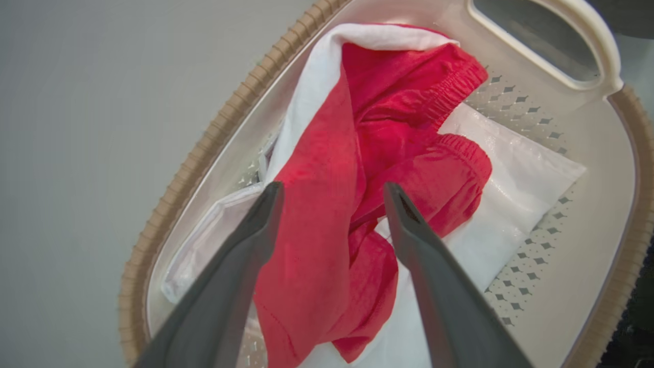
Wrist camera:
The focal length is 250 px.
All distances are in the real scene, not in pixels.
(1) The spot at column 133, row 24 is how far from the spot at column 450, row 184? Use a full sentence.
Solution: The estimated distance from the spot at column 133, row 24 to the spot at column 450, row 184 is 0.405m.
(2) Find the depth of the spot at column 133, row 24. Use a full sentence.
Solution: From the lens, the spot at column 133, row 24 is about 0.299m away.
(3) Estimate depth: the spot at column 554, row 210. Use a full sentence.
Solution: The spot at column 554, row 210 appears at a camera distance of 0.191m.
(4) the depth at the spot at column 338, row 331? Use a full sentence.
Solution: The image puts the spot at column 338, row 331 at a depth of 0.158m.
